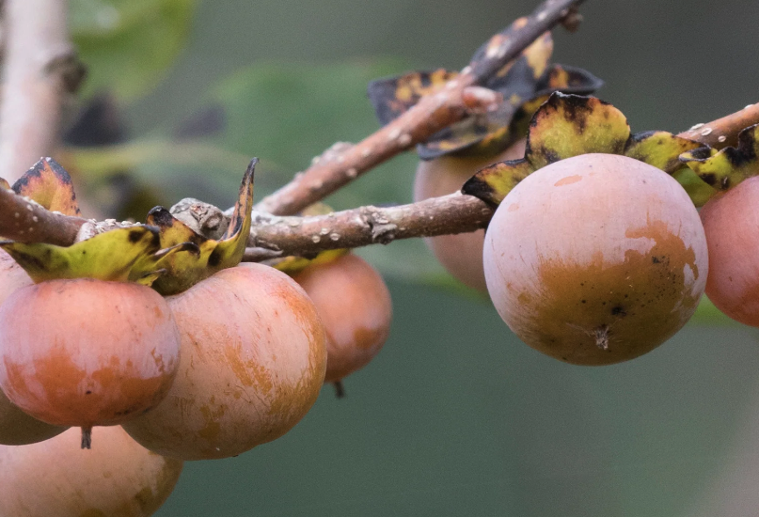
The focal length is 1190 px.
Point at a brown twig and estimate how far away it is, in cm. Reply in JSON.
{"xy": [369, 225], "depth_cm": 20.6}
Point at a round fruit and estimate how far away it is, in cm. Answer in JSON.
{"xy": [596, 259], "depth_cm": 17.7}
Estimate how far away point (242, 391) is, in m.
0.184
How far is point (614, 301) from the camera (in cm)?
17.9
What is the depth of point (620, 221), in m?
0.178
